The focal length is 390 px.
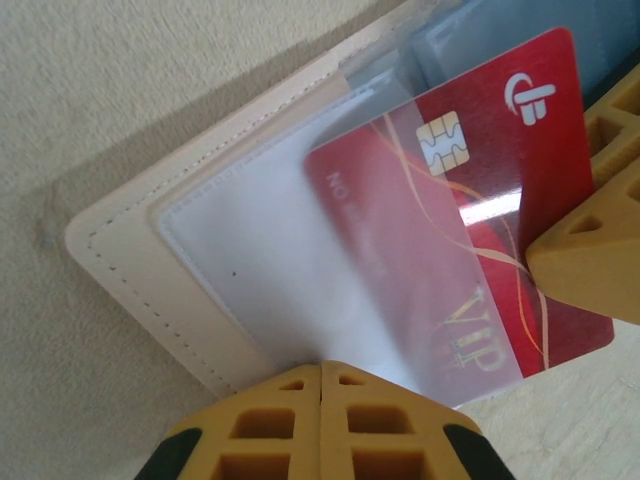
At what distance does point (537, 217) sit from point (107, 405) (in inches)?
3.98

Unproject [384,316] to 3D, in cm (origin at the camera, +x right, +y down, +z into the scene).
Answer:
(1.6, 1.9, 9.3)

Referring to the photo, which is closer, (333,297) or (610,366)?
(333,297)

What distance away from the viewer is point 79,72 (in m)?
0.063

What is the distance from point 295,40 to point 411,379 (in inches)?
3.36

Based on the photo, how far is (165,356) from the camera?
0.271 ft

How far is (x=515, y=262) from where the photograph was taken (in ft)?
0.297

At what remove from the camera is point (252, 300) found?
0.270ft

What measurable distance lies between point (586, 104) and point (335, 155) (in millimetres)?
74

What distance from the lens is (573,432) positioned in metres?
0.165

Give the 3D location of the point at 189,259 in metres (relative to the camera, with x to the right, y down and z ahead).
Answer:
(-0.024, 0.004, 0.076)

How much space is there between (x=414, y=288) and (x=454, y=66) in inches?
1.94

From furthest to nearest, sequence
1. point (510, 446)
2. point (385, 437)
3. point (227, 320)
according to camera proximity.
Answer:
1. point (510, 446)
2. point (227, 320)
3. point (385, 437)

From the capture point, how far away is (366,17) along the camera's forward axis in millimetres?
80

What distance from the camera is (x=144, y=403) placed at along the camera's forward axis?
8.4cm

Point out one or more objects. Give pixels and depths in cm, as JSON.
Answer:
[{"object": "beige card holder", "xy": [130, 270], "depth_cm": 7.3}, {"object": "red credit card", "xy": [480, 200], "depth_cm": 8.3}]

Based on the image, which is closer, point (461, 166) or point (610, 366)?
point (461, 166)

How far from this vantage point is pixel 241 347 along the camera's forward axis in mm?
85
